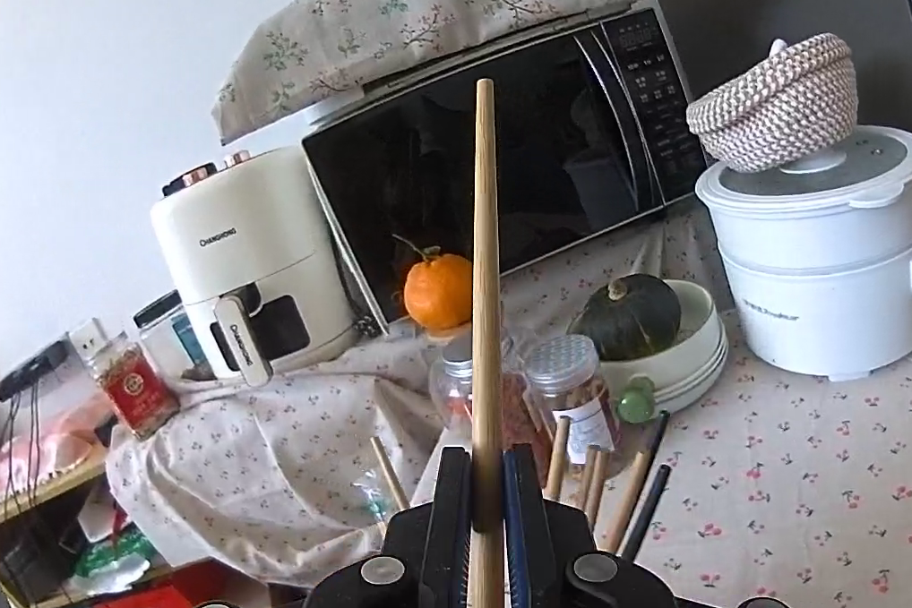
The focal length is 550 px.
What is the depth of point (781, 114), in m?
0.378
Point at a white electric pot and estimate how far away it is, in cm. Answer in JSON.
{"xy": [837, 271], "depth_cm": 37.3}
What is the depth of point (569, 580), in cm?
7.5
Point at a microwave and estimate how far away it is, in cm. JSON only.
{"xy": [598, 146], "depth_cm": 61.5}
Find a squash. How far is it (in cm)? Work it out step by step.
Pixel: (439, 284)
Edge pixels: (434, 248), (434, 330)
Size in pixels = 330 − 248 = 82 px
True size ≈ 8.2 cm
Depth = focal length × true size / size in pixels = 550 × 8.2 / 82 = 55.0 cm
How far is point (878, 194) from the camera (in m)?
0.322
